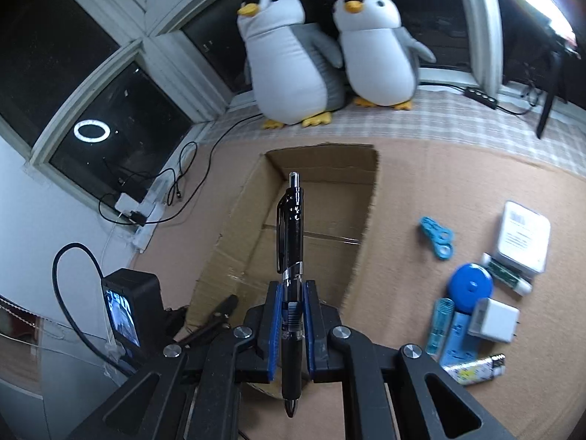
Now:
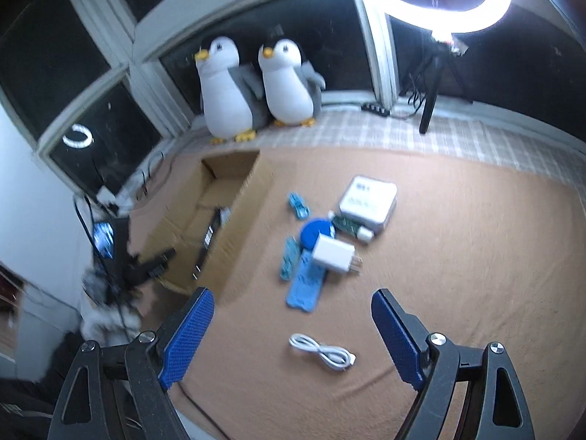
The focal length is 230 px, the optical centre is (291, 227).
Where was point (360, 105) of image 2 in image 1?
[461, 88]
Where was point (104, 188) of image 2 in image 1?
[123, 194]
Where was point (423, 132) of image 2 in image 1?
[539, 136]
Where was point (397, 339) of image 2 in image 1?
on the gripper
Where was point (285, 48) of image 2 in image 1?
[379, 3]
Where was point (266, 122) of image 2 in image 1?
[345, 102]
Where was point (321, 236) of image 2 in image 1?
[491, 301]
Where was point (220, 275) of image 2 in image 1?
hidden
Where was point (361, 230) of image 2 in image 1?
[521, 281]
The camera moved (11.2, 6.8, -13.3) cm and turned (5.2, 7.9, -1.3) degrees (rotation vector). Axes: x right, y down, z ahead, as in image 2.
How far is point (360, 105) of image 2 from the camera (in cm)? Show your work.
Same point in image 1: (461, 88)
Lens distortion: too large to triangulate
Estimated depth ≈ 47.4 cm
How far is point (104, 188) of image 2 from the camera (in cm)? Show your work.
Same point in image 1: (123, 194)
Lens distortion: too large to triangulate
Estimated depth ≈ 52.0 cm
